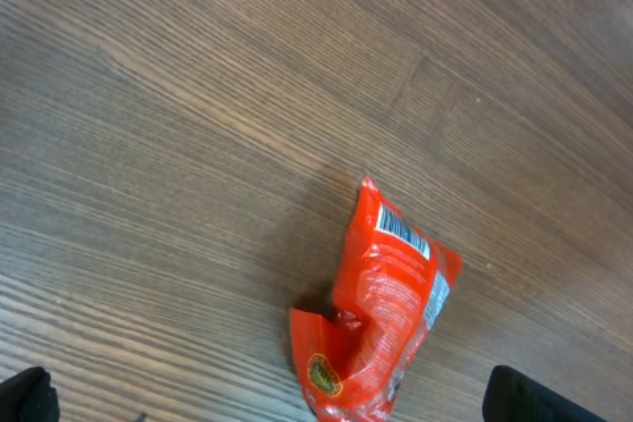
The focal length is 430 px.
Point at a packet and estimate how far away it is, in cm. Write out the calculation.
Position in the image: (354, 345)
Endpoints: (315, 414), (407, 225)
Size in the image = √((407 - 315)² + (414 - 225)²) = 210 px
Real size ≈ 13.3 cm
Distance = focal length · real size / size in the image = 430 · 13.3 / 210 = 27.2 cm
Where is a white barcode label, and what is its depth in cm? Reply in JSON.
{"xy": [392, 225], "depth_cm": 25.0}
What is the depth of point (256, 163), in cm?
25.2
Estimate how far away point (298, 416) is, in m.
0.303
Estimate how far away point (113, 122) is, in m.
0.225
